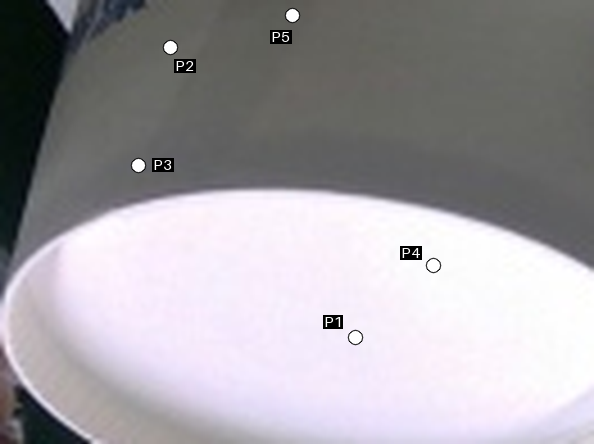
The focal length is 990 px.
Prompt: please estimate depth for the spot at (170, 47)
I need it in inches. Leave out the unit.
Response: 3.1

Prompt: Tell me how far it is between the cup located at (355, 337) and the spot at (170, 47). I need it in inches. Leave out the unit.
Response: 1.1

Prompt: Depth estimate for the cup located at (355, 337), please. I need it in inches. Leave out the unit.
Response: 3.4

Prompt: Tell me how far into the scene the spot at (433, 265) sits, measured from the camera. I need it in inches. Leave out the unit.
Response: 3.0

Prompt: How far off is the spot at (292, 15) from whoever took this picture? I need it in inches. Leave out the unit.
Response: 3.0

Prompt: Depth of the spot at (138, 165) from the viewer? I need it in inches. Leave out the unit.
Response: 2.9

